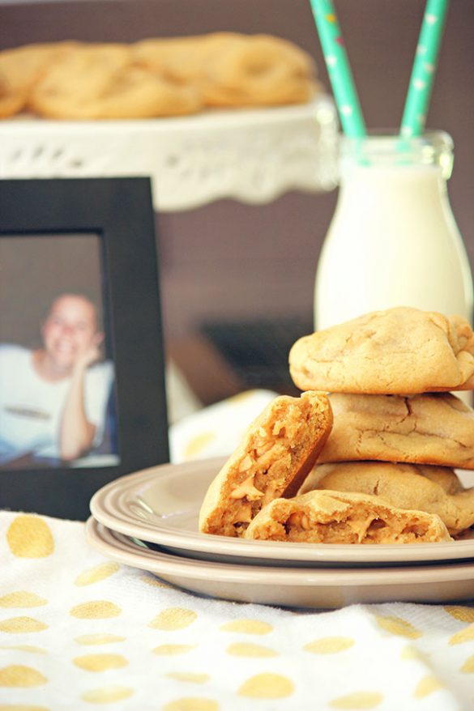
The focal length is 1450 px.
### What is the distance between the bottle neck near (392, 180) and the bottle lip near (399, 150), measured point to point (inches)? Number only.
0.8

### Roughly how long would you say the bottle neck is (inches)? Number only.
1.9

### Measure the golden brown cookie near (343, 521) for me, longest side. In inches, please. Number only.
2.4

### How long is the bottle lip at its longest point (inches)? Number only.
2.0

